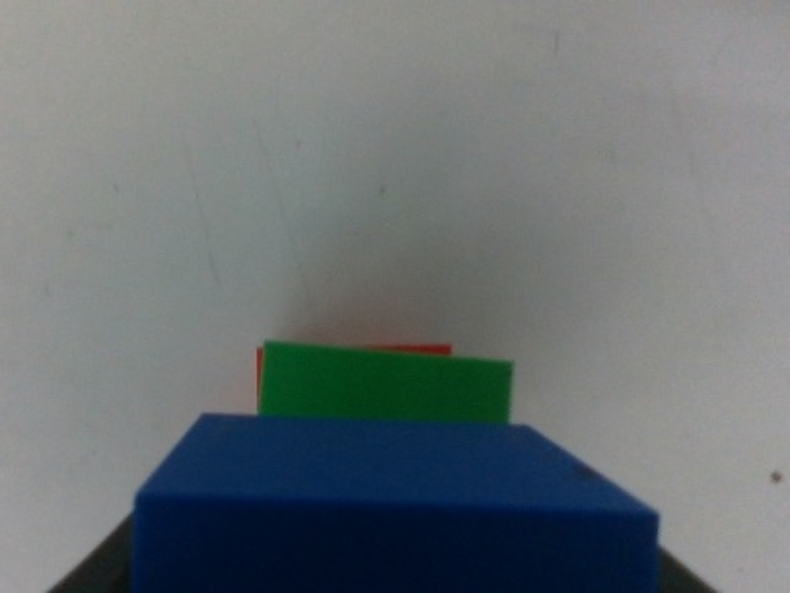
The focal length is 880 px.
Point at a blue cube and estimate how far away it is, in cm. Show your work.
Location: (394, 566)
Opposite edges: (133, 557), (656, 557)
Span in pixels = 656 - 133 = 523 px
Actual span: about 5.7 cm
Depth = focal length * actual span / span in pixels = 880 * 5.7 / 523 = 9.6 cm
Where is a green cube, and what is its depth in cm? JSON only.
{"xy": [384, 382], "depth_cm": 17.8}
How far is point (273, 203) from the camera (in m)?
0.272
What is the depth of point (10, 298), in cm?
26.4
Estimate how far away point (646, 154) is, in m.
0.283
